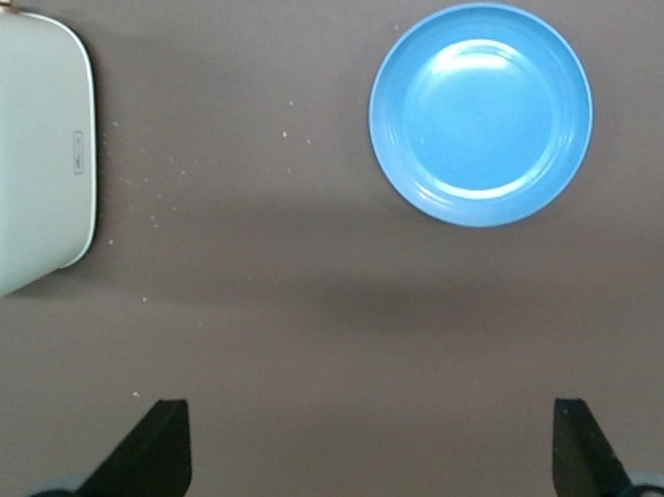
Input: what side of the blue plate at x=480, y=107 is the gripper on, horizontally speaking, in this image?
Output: Left
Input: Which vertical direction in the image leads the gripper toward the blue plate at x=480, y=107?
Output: Up
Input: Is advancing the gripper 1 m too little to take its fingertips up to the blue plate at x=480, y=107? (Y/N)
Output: N
